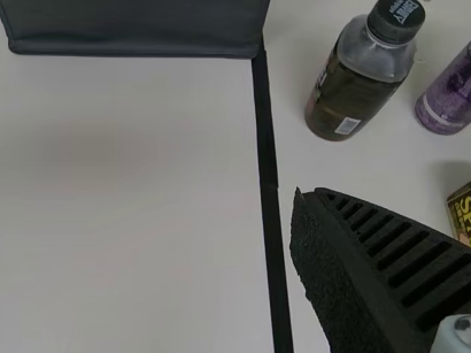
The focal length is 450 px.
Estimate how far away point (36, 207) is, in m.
0.460
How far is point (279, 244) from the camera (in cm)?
44.7
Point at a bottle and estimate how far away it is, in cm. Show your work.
Pixel: (371, 58)
Edges: (332, 50), (400, 84)
Size in pixels = sqrt((400 - 332)**2 + (84 - 50)**2) = 76 px
Real size ~ 6.5 cm
Depth = focal length * real size / size in pixels = 450 * 6.5 / 76 = 38.5 cm
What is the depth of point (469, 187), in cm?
43.1
